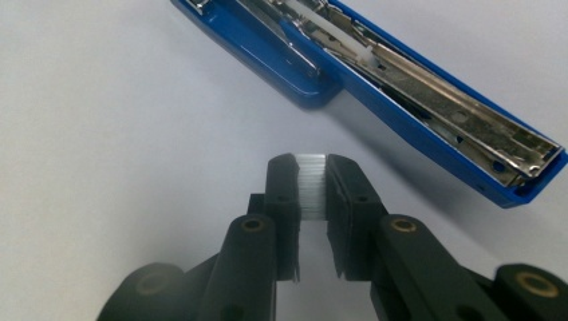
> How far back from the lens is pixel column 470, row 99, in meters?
roughly 0.097 meters
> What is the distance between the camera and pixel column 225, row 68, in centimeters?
roughly 16.2 centimeters
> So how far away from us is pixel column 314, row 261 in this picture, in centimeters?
roughly 12.5 centimeters
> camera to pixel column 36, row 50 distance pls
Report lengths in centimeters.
roughly 18.9 centimeters
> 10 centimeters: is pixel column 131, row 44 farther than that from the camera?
yes
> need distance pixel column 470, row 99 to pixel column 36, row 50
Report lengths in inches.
roughly 9.8 inches
